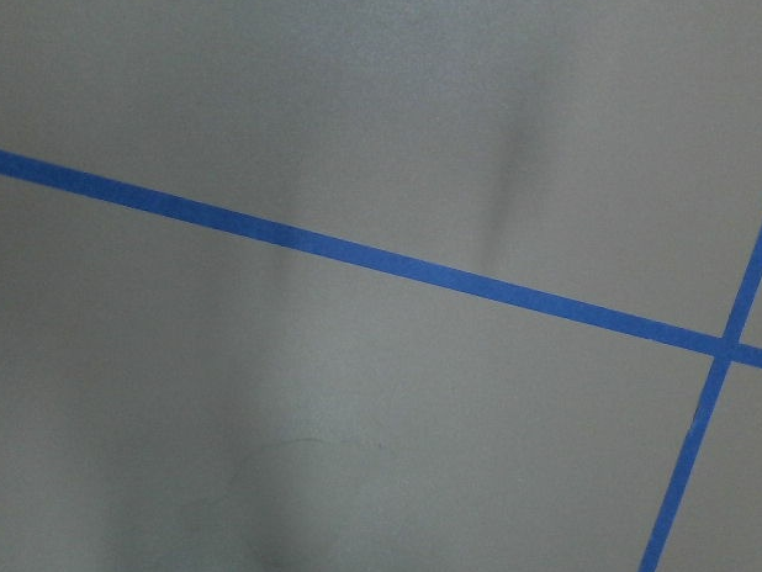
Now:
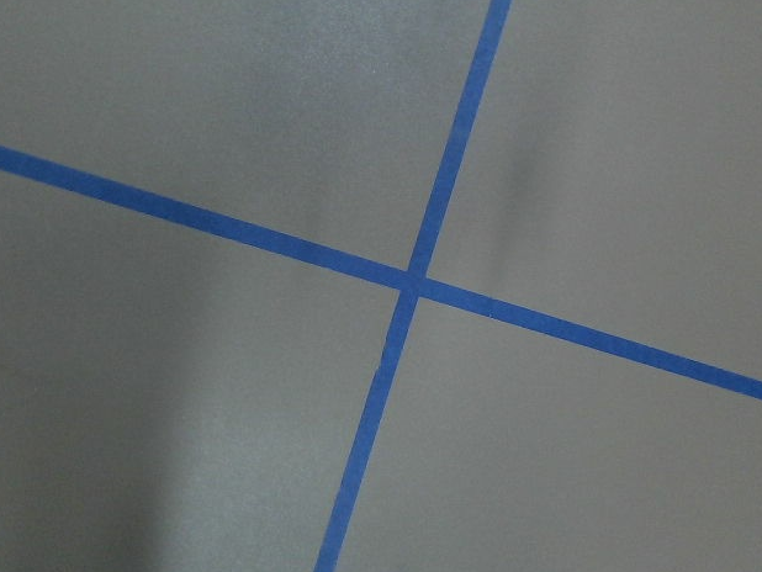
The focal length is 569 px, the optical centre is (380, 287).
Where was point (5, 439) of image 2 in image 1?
[361, 512]
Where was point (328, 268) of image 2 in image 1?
[648, 339]
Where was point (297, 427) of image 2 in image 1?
[614, 488]
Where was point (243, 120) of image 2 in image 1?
[573, 202]
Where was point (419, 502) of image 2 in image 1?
[720, 550]
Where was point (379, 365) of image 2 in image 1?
[690, 428]
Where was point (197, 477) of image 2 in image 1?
[525, 537]
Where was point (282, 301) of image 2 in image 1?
[605, 374]
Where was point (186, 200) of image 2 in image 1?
[519, 284]
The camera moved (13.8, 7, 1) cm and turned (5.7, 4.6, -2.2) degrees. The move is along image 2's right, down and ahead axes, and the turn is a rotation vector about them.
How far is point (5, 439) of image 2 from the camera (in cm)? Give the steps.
In image 1: (361, 512)
Lens distortion: small
Corrected for the turn = (361, 512) rotated by (-5.7, -4.6, 2.2) degrees = (303, 580)
Parallax in x = 303 − 5 = 298 px
Pixels from centre = 303 − 380 = -77 px
Depth = (focal length × move right − pixels from centre × move ahead) / parallax = (569 × 13.8 − (-77) × 1) / 298 = (7852.2 − (-77)) / 298 = 7929.2 / 298 = 26.6 cm
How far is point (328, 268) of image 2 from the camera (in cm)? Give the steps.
In image 1: (648, 339)
Lens distortion: small
Corrected for the turn = (648, 339) rotated by (-5.7, -4.6, 2.2) degrees = (594, 403)
Parallax in x = 594 − 328 = 266 px
Pixels from centre = 594 − 380 = 214 px
Depth = (focal length × move right − pixels from centre × move ahead) / parallax = (569 × 13.8 − 214 × 1) / 266 = (7852.2 − 214) / 266 = 7638.2 / 266 = 28.7 cm
